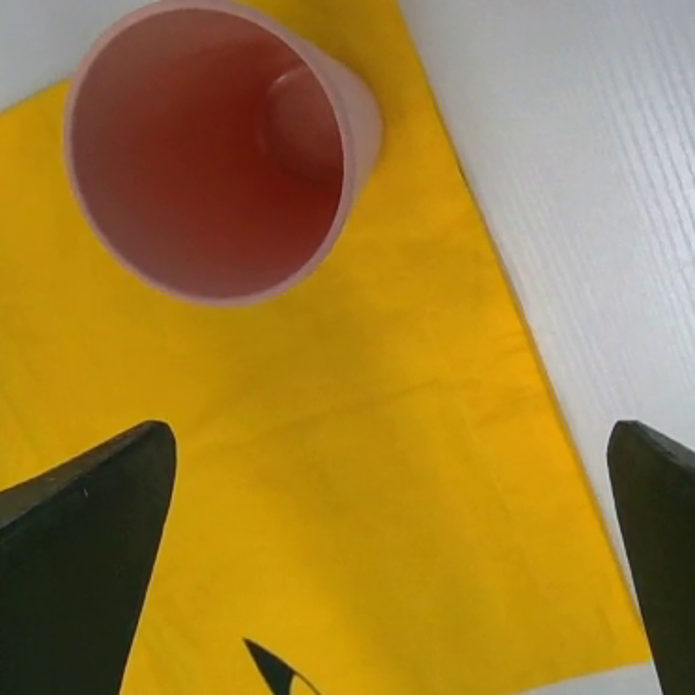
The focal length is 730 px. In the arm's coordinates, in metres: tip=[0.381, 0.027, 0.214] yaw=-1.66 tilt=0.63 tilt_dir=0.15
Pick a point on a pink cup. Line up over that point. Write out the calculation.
Pink cup: pixel (223, 139)
Where the gripper would land: (466, 263)
Gap right in the picture ≈ -0.099 m
Gap up in the picture ≈ 0.054 m
Picture right, in the arm's axes = (cos(yaw), sin(yaw)) = (cos(-1.66), sin(-1.66)) = (-0.089, -0.996)
Picture up, in the arm's axes = (-sin(yaw), cos(yaw)) = (0.996, -0.089)
Move = gap right · picture right + gap up · picture up = -0.099 · (-0.089, -0.996) + 0.054 · (0.996, -0.089) = (0.063, 0.094) m
Target = tip + move = (0.381, 0.027) + (0.063, 0.094) = (0.444, 0.121) m
Distance to move = √(0.063² + 0.094²) = 0.113 m
Lined up before the move (within 0.02 m)? 0.113 ≥ 0.02, so no
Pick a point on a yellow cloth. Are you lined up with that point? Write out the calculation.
Yellow cloth: pixel (383, 522)
Where the gripper would land: (466, 263)
Gap right in the picture ≈ -0.040 m
Gap up in the picture ≈ -0.141 m
Picture right, in the arm's axes = (cos(yaw), sin(yaw)) = (cos(-1.66), sin(-1.66)) = (-0.089, -0.996)
Picture up, in the arm's axes = (-sin(yaw), cos(yaw)) = (0.996, -0.089)
Move = gap right · picture right + gap up · picture up = -0.040 · (-0.089, -0.996) + (-0.141) · (0.996, -0.089) = (-0.137, 0.052) m
Target = tip + move = (0.381, 0.027) + (-0.137, 0.052) = (0.244, 0.079) m
Distance to move = √((-0.137)² + 0.052²) = 0.147 m
Lined up (within 0.02 m)? 0.147 ≥ 0.02, so no
